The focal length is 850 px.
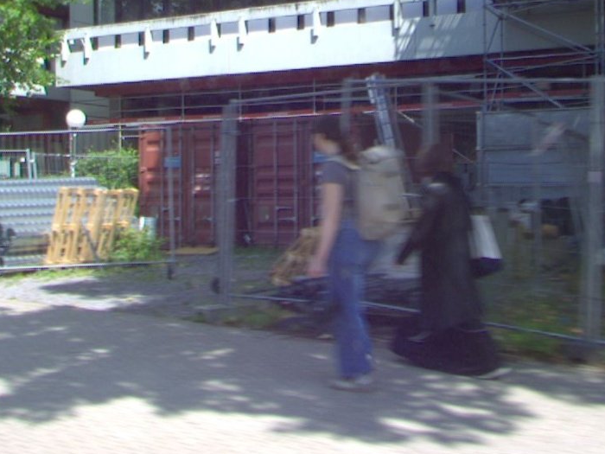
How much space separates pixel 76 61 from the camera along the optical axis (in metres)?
34.2

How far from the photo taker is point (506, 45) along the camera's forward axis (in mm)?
26545

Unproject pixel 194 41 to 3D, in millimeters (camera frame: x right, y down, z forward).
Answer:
(-4083, -6711, 31640)

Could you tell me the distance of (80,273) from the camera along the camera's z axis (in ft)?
41.9

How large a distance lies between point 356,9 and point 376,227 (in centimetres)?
2454

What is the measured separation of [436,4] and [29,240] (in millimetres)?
18735

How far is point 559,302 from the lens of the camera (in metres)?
9.40

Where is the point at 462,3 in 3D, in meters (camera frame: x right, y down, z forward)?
(5.36, -7.20, 28.20)

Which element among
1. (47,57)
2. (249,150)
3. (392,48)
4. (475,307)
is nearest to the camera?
(475,307)

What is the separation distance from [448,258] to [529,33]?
22.2 metres

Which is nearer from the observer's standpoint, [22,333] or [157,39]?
[22,333]

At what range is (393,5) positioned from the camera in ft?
92.3

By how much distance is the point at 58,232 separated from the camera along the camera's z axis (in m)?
12.8

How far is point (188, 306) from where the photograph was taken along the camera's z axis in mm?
9342

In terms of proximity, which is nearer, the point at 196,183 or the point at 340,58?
the point at 196,183

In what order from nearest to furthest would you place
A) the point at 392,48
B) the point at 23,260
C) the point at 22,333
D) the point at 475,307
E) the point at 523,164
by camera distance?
the point at 475,307 < the point at 22,333 < the point at 23,260 < the point at 523,164 < the point at 392,48

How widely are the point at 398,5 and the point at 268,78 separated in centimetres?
603

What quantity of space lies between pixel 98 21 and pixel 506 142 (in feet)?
62.6

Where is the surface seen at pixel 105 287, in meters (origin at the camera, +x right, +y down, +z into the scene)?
(-2.54, 0.74, 10.94)

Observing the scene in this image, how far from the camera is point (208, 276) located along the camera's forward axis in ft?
40.2

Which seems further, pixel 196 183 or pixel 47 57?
pixel 47 57

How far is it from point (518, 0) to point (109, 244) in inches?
666

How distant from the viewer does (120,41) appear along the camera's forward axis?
113ft
